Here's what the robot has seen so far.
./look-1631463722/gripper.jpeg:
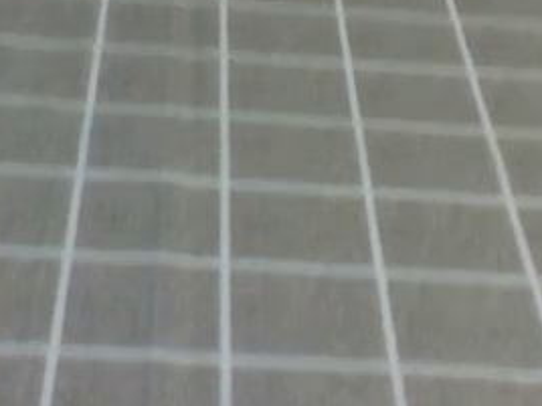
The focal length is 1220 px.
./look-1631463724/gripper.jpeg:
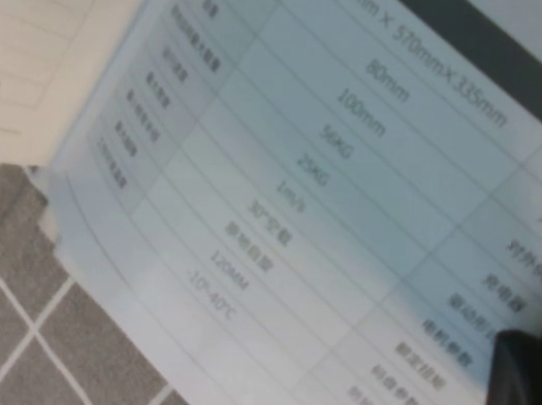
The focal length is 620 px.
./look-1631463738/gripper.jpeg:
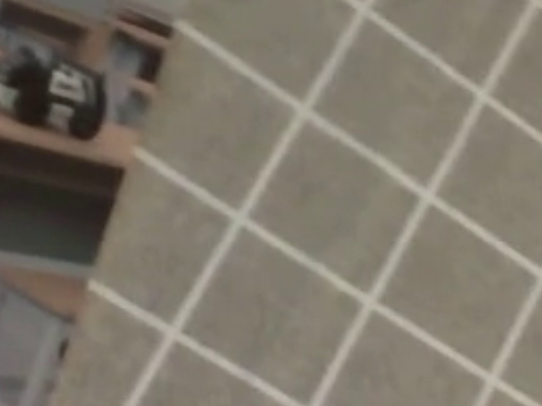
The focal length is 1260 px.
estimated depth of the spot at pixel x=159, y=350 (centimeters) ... 35.7
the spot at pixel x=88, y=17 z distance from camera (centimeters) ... 35.5
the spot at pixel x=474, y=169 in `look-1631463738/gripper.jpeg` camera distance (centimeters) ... 40.0
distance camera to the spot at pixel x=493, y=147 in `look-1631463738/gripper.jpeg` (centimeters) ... 40.4
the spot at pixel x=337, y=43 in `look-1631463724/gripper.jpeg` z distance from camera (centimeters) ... 13.2
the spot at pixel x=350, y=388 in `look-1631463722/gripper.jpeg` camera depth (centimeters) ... 34.5
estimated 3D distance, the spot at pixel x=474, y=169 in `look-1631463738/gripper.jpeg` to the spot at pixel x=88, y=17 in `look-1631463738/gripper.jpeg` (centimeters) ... 13.0
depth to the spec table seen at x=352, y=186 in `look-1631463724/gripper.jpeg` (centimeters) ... 13.2
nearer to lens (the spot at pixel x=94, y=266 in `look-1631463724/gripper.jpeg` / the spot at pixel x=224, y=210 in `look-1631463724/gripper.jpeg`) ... spot at pixel x=224, y=210 in `look-1631463724/gripper.jpeg`
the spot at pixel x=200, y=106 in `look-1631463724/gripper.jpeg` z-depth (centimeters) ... 15.1
